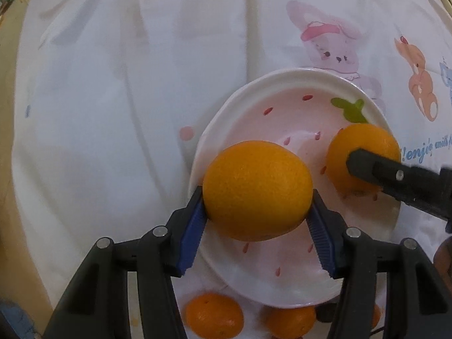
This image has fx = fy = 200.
- Find the true width of the large orange seen at (257,185). No need to be exact.
- 5 centimeters
- Find the depth of the strawberry-patterned plate. No need to be exact.
- 17 centimeters
